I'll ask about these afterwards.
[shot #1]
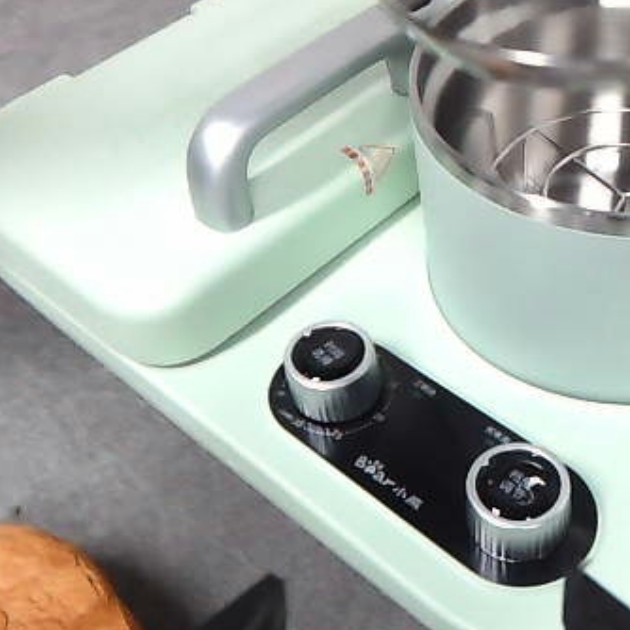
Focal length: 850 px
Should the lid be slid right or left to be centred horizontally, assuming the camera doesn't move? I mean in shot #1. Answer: left
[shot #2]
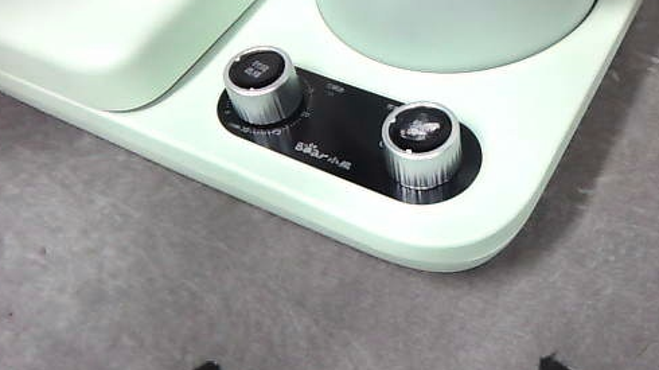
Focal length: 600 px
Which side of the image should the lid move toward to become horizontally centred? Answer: right
